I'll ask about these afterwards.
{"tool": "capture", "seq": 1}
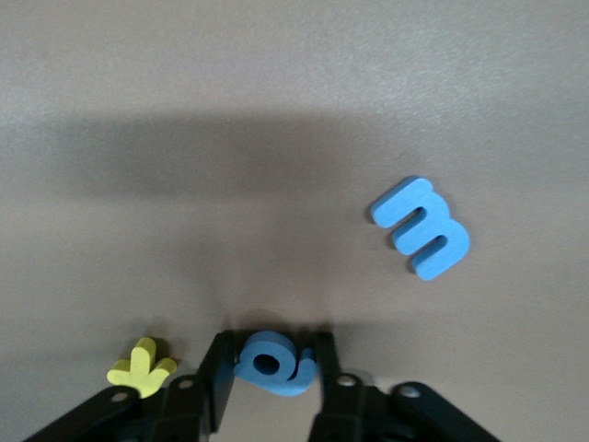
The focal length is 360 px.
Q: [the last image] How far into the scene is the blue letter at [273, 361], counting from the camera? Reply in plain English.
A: The blue letter at [273, 361] sits about 6.2 inches away.
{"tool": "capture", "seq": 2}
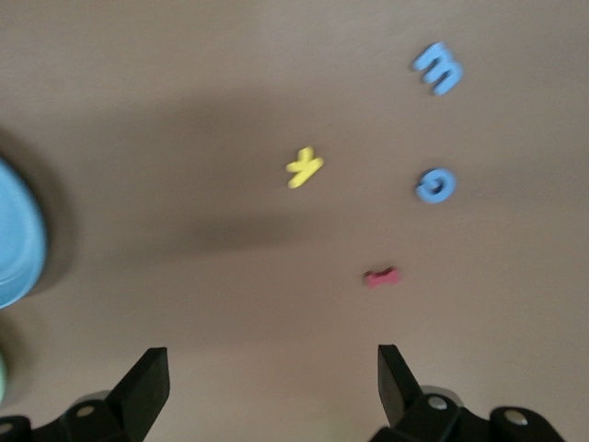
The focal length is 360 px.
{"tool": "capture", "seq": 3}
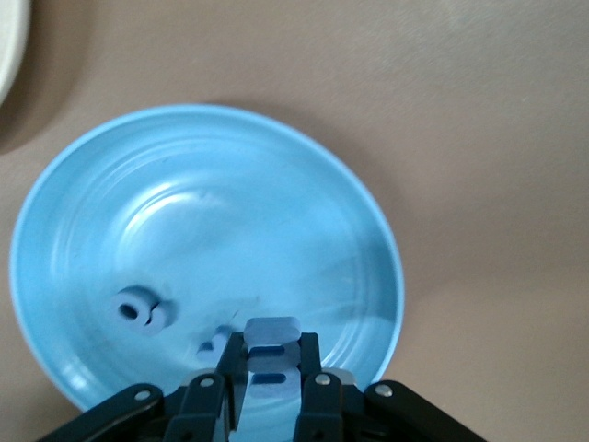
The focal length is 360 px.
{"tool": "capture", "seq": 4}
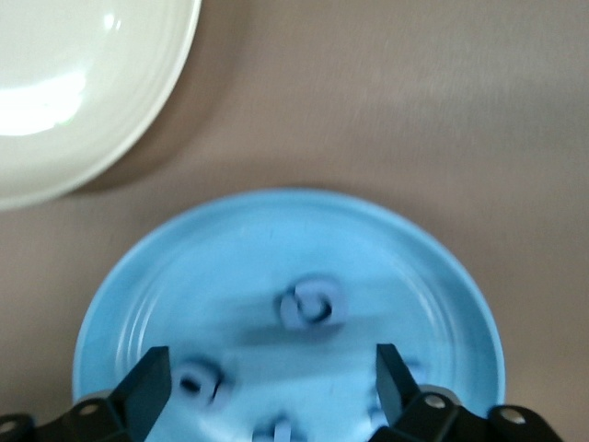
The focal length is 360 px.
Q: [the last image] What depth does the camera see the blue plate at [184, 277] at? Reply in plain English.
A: Approximately 6.8 inches.
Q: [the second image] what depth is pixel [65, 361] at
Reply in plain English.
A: Somewhere near 16.6 inches.
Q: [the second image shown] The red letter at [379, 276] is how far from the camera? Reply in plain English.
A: I'd estimate 14.5 inches.
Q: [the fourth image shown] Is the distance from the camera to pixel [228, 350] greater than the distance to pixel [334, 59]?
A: yes
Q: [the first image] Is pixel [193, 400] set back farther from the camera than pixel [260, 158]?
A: no
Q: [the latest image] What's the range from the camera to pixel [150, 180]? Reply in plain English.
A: About 6.8 inches.
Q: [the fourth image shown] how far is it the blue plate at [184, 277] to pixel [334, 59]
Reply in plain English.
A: ~4.9 inches
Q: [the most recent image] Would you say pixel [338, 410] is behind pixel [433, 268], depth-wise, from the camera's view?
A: yes
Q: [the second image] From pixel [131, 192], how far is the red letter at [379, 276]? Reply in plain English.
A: roughly 10.2 inches
